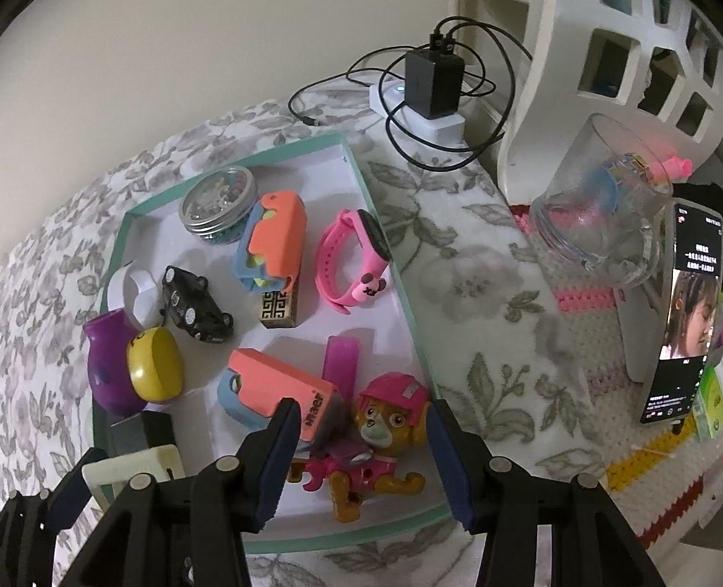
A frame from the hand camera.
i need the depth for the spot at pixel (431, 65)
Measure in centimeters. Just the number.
21

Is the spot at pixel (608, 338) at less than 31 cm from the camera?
Yes.

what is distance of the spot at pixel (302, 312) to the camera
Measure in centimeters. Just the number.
20

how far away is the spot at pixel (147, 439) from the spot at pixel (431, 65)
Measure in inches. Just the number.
14

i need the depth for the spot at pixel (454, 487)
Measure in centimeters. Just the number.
7

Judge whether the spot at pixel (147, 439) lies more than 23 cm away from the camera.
No.

